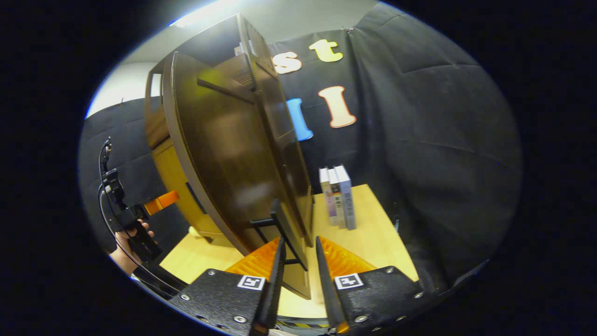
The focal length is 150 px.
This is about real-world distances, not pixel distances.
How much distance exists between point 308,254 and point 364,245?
209mm

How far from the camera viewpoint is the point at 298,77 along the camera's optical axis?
854 mm

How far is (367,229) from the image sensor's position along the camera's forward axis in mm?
510

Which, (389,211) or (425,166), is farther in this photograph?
(389,211)

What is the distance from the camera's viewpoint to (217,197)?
108 mm

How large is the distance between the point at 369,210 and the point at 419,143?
0.426 meters

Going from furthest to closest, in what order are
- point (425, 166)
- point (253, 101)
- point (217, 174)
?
point (425, 166) → point (253, 101) → point (217, 174)

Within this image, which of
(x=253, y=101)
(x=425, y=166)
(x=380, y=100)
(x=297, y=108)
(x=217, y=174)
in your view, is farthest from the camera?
(x=297, y=108)

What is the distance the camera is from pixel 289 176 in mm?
428

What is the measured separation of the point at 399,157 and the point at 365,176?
1.330 feet

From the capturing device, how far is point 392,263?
0.986 feet

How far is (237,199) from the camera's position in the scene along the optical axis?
0.476ft

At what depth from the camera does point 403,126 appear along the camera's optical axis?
0.572 meters

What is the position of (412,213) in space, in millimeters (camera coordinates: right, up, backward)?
(643, -270, -640)

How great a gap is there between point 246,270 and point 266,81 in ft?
1.695

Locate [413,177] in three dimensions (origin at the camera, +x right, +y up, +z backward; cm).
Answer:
(56.4, -3.0, -57.6)

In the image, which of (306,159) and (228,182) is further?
(306,159)

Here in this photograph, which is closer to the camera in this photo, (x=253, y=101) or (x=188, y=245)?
(x=253, y=101)

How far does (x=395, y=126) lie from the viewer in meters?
0.624

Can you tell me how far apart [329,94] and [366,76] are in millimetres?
309

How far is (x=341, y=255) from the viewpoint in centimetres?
9.7

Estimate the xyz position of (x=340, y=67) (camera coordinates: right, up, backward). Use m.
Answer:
(0.300, 0.858, -0.799)

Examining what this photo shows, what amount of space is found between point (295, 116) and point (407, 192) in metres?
0.881
